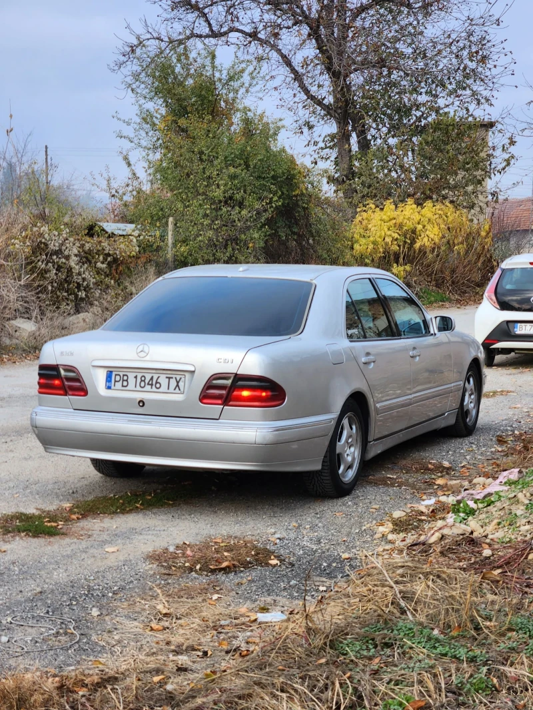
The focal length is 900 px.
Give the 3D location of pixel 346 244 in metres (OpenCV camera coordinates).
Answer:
(2.05, -2.83, 22.97)

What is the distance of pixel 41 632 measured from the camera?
3.71 m

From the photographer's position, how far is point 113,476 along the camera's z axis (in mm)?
6637

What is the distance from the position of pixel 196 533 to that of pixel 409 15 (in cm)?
2756

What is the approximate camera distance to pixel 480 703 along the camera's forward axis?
286 cm

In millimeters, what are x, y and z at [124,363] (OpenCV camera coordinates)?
(-868, 55, 5520)

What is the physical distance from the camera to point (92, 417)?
5.58 metres

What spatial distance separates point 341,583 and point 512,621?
1142mm

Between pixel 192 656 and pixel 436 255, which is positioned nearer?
pixel 192 656

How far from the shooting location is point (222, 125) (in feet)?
72.9

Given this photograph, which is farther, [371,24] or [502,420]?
[371,24]

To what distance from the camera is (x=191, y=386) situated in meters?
5.36

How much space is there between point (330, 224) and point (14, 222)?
8703 millimetres

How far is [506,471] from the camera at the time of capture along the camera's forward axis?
595 centimetres

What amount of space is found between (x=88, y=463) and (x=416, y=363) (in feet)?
8.91

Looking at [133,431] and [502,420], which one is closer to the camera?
[133,431]

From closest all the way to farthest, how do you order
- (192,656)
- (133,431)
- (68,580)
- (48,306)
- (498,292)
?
(192,656) < (68,580) < (133,431) < (498,292) < (48,306)

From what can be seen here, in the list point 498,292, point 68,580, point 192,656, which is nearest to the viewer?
point 192,656

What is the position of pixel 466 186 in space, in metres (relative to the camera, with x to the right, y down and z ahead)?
(6.44, -5.41, 28.95)

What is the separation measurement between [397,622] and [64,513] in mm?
2809

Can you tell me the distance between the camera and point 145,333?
5.83m

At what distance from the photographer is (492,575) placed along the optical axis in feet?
13.0

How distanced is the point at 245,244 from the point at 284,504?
14.1 meters
